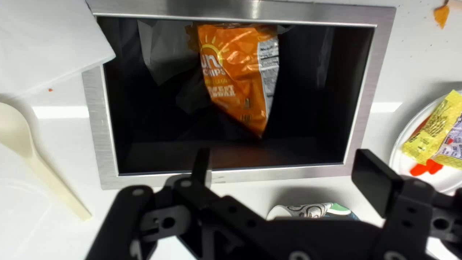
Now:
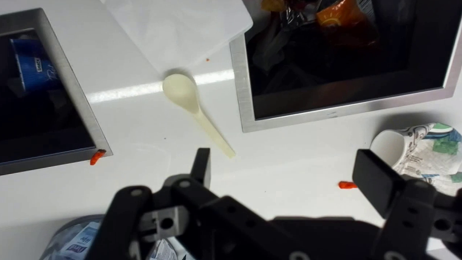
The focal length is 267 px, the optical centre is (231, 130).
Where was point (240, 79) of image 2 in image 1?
[96, 121]
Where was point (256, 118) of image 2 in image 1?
[120, 173]
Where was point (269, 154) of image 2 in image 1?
hidden
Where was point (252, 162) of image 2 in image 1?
hidden
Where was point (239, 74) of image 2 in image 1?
[96, 114]
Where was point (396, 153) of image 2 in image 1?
hidden
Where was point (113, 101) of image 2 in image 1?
out of view
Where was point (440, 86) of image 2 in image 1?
[341, 162]
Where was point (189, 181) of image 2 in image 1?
on the gripper
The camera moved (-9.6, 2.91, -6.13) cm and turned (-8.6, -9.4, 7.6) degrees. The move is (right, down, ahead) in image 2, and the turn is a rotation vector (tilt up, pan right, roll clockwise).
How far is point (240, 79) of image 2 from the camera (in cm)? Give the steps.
In image 1: (96, 121)
Lens distortion: small
With the camera's turn undone = (96, 121) rotated by (8.6, 9.4, -7.6) degrees = (143, 97)
Disparity in x = 143 - 240 = -97 px
Pixels from centre = 143 - 231 = -88 px
Depth = (focal length * move right - pixels from centre * move ahead) / disparity = (267 * (-9.6) - (-88) * (-6.13)) / (-97) = (-2563.2 - 539.44) / (-97) = -3102.64 / (-97) = 32.0 cm
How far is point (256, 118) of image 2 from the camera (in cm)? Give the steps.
In image 1: (120, 173)
Lens distortion: small
With the camera's turn undone = (120, 173) rotated by (8.6, 9.4, -7.6) degrees = (173, 142)
Disparity in x = 173 - 256 = -83 px
Pixels from centre = 173 - 231 = -58 px
Depth = (focal length * move right - pixels from centre * move ahead) / disparity = (267 * (-9.6) - (-58) * (-6.13)) / (-83) = (-2563.2 - 355.54) / (-83) = -2918.74 / (-83) = 35.2 cm
